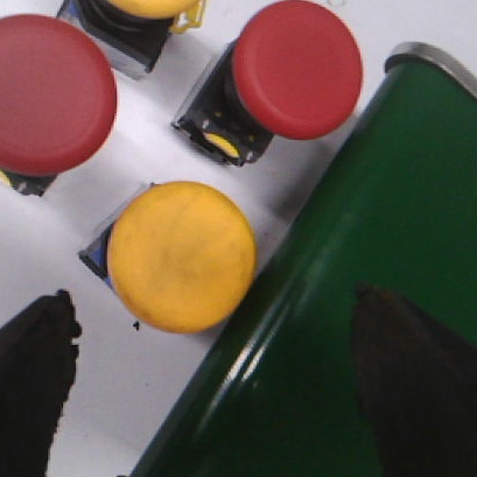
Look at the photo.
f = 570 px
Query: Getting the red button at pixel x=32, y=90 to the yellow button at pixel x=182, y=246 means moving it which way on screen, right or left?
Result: right
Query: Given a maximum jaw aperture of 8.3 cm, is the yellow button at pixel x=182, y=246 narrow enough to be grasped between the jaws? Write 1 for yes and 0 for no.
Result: 1
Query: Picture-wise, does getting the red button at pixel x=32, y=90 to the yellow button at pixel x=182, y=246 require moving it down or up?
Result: down
